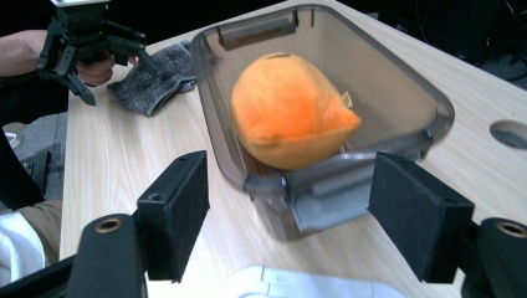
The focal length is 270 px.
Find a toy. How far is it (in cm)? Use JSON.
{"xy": [288, 112], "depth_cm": 24.0}
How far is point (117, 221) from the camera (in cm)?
6.5
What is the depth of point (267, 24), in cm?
32.1
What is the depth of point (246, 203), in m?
0.30
